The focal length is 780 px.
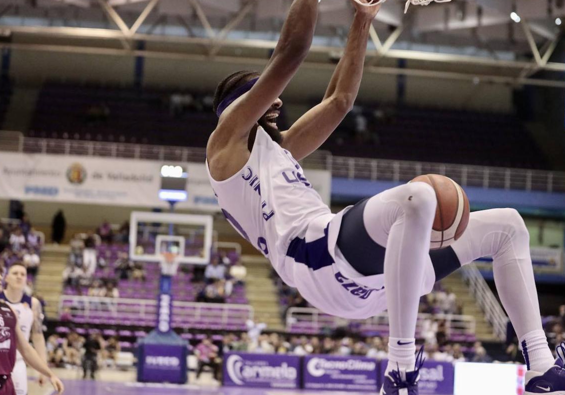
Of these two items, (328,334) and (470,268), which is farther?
(470,268)

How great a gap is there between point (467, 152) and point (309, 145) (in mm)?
23733

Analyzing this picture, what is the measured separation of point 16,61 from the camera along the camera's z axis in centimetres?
2800

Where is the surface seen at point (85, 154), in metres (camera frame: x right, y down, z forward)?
(-5.98, -1.30, 23.67)

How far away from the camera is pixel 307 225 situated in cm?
302

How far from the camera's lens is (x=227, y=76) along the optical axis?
3.64 metres

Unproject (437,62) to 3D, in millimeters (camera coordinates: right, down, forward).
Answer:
(5710, -4965, 28718)

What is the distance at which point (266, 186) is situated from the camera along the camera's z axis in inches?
124

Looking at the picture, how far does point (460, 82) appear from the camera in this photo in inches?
1173

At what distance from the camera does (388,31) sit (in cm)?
2442

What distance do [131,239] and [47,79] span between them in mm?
13619

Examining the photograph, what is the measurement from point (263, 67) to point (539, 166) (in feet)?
33.1

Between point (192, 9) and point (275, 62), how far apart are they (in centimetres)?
1943

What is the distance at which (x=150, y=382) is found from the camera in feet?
49.8

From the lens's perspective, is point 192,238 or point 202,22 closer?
point 192,238

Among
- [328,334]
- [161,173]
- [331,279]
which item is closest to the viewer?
[331,279]

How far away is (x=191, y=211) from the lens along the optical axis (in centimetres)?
2566

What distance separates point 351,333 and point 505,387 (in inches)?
220

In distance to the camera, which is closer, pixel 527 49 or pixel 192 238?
pixel 192 238

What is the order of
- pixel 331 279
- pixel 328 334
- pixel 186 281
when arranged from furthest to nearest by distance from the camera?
pixel 186 281 → pixel 328 334 → pixel 331 279

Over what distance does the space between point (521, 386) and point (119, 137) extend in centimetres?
1618

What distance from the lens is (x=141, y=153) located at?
24.5 meters

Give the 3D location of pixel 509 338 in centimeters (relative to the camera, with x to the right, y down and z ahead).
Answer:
(526, 327, 1810)
